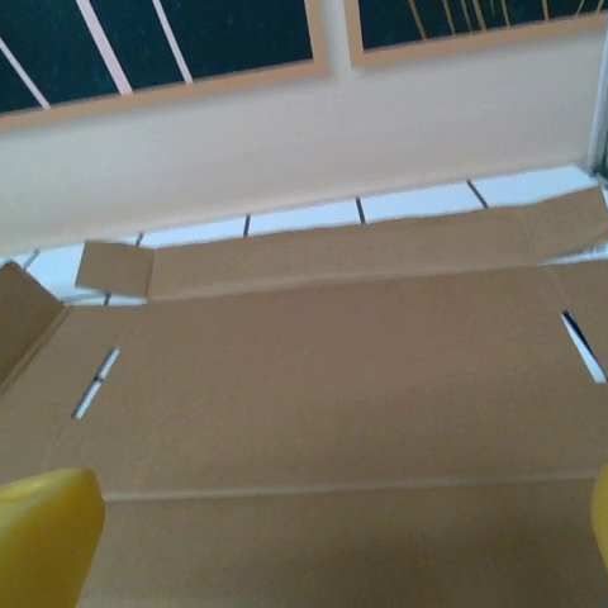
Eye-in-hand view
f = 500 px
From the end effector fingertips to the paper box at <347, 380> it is 17.6 cm.
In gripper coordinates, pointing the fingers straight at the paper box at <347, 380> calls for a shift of 0.5 cm to the right and 8.2 cm down.
